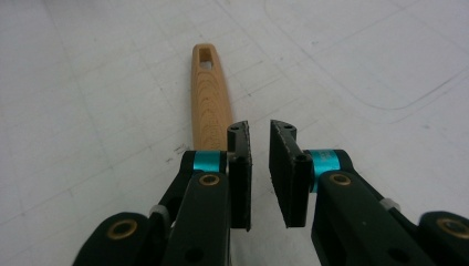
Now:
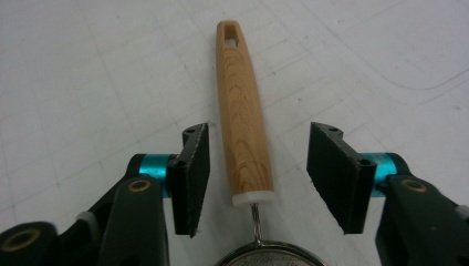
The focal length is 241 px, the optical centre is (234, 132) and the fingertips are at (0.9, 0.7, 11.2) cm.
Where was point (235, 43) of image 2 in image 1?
[210, 66]
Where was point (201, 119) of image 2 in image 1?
[176, 142]
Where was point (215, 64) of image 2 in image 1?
[190, 87]
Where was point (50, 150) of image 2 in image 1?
[16, 177]
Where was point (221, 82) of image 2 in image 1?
[194, 106]
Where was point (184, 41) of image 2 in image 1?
[160, 64]
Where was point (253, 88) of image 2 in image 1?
[227, 111]
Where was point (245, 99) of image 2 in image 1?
[217, 123]
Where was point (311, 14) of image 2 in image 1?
[286, 36]
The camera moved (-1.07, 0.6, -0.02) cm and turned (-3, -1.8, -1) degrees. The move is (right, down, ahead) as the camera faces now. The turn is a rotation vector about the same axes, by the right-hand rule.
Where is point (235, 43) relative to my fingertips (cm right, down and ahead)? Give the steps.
Same point in image 1: (210, 66)
Lens distortion: small
Corrected for the turn = (210, 66) rotated by (3, 1.8, 1) degrees = (219, 52)
Parallax in x = 219 − 235 = -16 px
Pixels from centre = 219 − 234 = -15 px
Depth = (focal length × move right − pixels from centre × move ahead) ÷ parallax = (241 × (-1.07) − (-15) × (-0.02)) ÷ (-16) = (-257.87 − 0.3) ÷ (-16) = -258.17 ÷ (-16) = 16.1 cm
Right of the camera = (x − centre x) × depth ÷ focal length = (235 − 234) × 16.1 ÷ 241 = 0.1 cm
Down from the camera = (y − centre y) × depth ÷ focal length = (43 − 132) × 16.1 ÷ 241 = -5.9 cm
From the fingertips = (right, down, depth) − fingertips = (0.1, -5.9, 16.1) − (0.9, 0.7, 11.2) = (-0.8, -6.6, 4.9) cm
Between the fingers? no
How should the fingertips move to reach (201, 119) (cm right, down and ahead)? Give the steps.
Same point in image 1: (176, 142)
Lens distortion: small
Corrected for the turn = (176, 142) rotated by (3, 1.8, 1) degrees = (184, 128)
Parallax in x = 184 − 201 = -17 px
Pixels from centre = 184 − 234 = -50 px
Depth = (focal length × move right − pixels from centre × move ahead) ÷ parallax = (241 × (-1.07) − (-50) × (-0.02)) ÷ (-17) = (-257.87 − 1) ÷ (-17) = -258.87 ÷ (-17) = 15.2 cm
Right of the camera = (x − centre x) × depth ÷ focal length = (201 − 234) × 15.2 ÷ 241 = -2.1 cm
Down from the camera = (y − centre y) × depth ÷ focal length = (119 − 132) × 15.2 ÷ 241 = -0.8 cm
From the fingertips = (right, down, depth) − fingertips = (-2.1, -0.8, 15.2) − (0.9, 0.7, 11.2) = (-3.0, -1.5, 4.0) cm
Between the fingers? no
